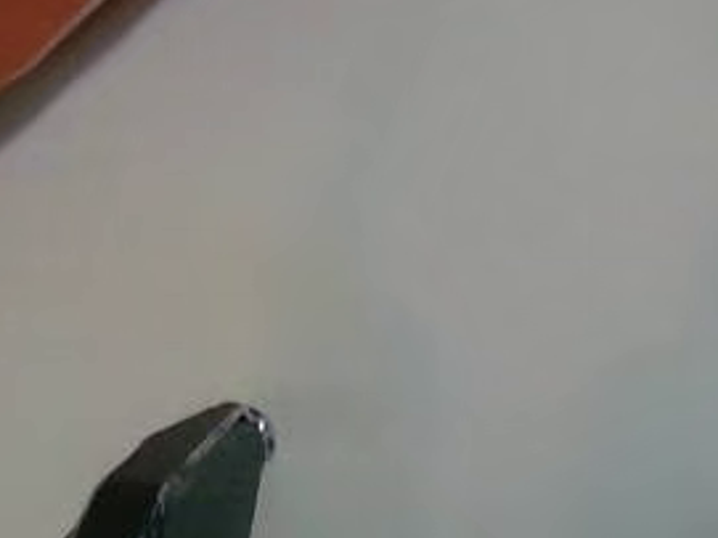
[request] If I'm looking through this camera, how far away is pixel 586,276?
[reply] about 0.131 m
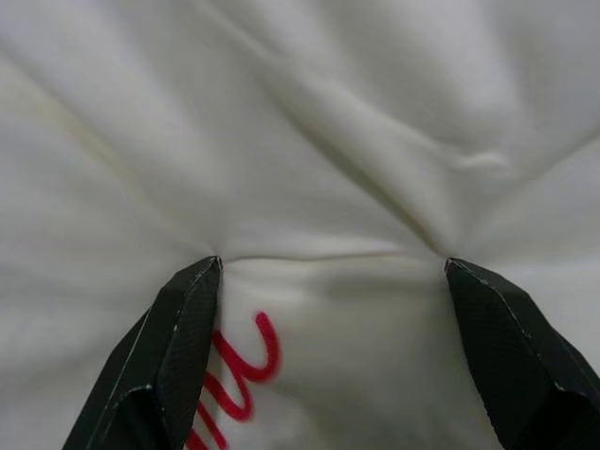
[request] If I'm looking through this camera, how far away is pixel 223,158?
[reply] about 0.091 m
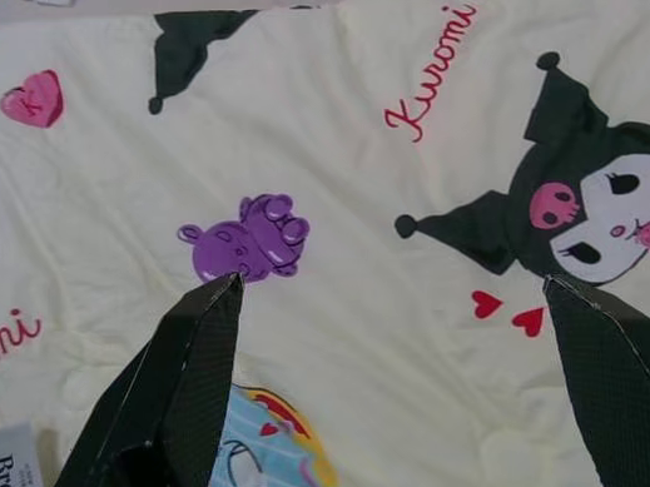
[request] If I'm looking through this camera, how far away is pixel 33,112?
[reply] about 0.563 m
